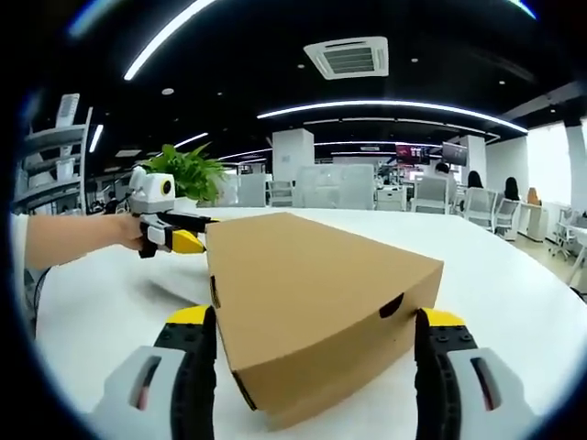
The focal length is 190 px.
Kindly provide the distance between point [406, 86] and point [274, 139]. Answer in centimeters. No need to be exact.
365 cm
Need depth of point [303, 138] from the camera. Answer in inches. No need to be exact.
193 in
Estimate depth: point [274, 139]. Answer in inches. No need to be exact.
194 in
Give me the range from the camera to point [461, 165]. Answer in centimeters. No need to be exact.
249 cm
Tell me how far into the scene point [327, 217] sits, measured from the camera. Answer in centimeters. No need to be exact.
79 cm
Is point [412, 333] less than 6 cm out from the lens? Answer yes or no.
no
